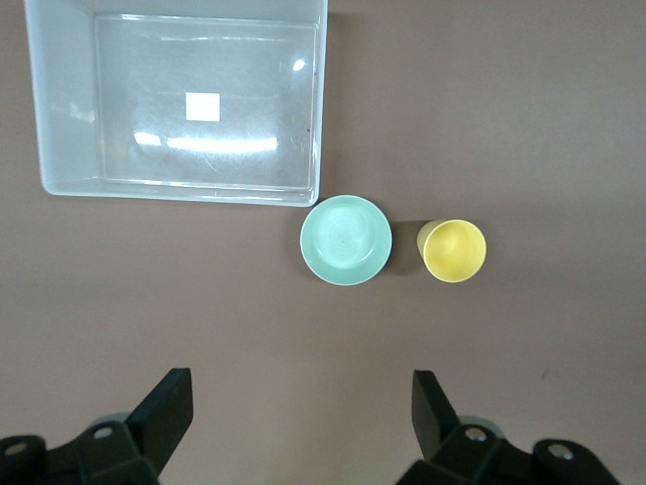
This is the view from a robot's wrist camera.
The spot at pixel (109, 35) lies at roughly 0.507 m from the camera.
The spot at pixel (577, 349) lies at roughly 0.585 m from the camera.
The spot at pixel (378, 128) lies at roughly 0.527 m from the camera.
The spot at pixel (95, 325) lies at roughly 0.584 m from the camera.
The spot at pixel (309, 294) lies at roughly 0.573 m from the camera.
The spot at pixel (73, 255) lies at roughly 0.564 m from the camera.
